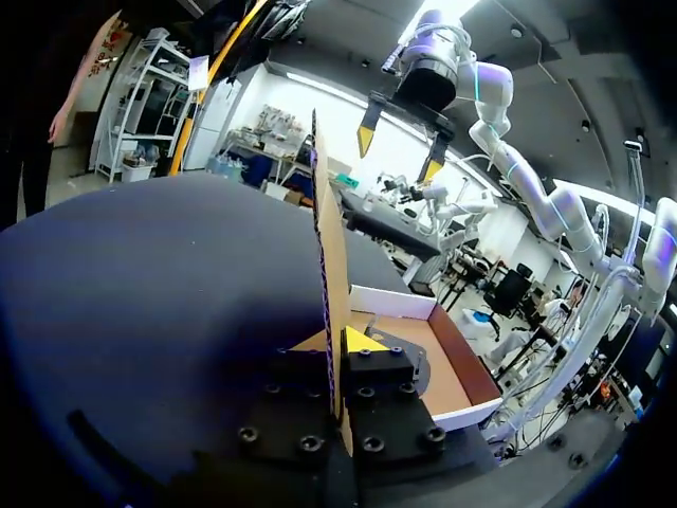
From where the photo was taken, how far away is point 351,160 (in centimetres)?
456.1

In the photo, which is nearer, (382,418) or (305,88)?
(382,418)

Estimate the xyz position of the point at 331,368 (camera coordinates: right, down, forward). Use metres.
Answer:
(-0.003, 0.044, 0.074)

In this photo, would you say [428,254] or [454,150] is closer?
[428,254]

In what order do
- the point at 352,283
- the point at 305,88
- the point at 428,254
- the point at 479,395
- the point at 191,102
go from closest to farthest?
1. the point at 479,395
2. the point at 352,283
3. the point at 428,254
4. the point at 191,102
5. the point at 305,88

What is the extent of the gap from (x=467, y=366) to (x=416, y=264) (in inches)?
55.60

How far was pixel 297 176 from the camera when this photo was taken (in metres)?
4.26

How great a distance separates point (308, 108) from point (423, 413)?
5.23m

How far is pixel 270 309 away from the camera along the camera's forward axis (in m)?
0.23

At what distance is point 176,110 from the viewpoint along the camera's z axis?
2309mm

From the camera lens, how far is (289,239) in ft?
1.45

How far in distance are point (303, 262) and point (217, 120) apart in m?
4.37

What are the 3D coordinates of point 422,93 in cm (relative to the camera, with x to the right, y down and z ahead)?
(10.7, -20.2, 22.6)

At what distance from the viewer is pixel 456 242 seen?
1.81 meters

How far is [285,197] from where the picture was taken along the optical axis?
13.171 ft

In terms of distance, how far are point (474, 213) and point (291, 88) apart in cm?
473.1

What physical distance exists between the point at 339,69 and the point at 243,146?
2564 mm

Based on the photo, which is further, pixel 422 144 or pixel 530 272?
pixel 422 144

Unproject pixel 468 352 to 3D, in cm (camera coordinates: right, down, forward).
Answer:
(15.5, 12.6, 21.8)

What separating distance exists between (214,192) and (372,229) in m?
1.03

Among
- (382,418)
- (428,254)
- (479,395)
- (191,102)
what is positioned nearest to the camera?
(382,418)

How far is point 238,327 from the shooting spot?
0.617 ft

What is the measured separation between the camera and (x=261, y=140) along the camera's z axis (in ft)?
13.72
